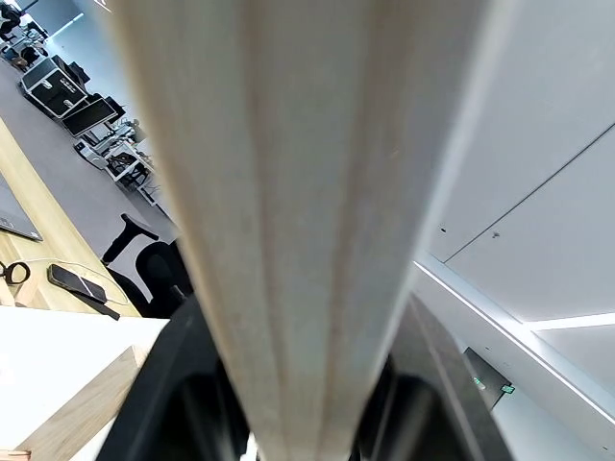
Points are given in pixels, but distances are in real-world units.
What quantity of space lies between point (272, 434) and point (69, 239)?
1.078m

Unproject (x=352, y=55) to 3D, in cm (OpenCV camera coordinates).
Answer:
(0.5, -2.1, 3.4)

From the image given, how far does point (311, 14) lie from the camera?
0.033m

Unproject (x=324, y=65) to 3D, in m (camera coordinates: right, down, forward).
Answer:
(0.002, -0.020, 0.034)

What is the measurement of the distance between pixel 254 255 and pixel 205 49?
27 millimetres

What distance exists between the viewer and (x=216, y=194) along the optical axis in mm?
41

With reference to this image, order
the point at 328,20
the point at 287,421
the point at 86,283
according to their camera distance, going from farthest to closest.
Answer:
the point at 86,283
the point at 287,421
the point at 328,20

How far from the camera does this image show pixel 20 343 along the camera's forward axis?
1.501ft

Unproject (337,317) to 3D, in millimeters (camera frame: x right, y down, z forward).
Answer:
(5, 14, 49)

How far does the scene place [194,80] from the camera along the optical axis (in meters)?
0.035

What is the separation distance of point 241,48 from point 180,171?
0.017m

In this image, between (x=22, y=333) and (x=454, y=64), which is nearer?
(x=454, y=64)

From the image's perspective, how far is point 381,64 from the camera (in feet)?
0.112

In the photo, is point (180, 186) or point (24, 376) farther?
point (24, 376)

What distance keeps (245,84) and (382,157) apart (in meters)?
0.019

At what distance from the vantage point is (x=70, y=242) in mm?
876

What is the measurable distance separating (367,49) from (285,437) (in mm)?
75

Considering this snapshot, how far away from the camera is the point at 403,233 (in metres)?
0.042

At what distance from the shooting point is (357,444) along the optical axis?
0.066 meters

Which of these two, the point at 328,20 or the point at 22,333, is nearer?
the point at 328,20

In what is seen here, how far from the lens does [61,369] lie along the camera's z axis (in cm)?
48.3

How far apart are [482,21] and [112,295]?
98.1 cm

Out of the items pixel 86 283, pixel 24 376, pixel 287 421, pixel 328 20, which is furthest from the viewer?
pixel 86 283
